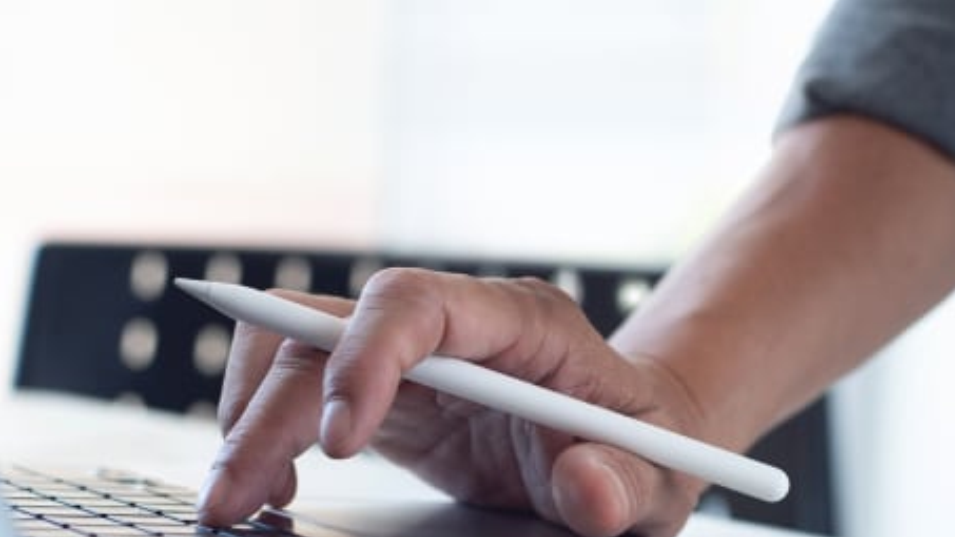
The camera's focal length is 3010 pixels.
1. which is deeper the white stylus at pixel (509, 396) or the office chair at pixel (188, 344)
The farther one is the office chair.
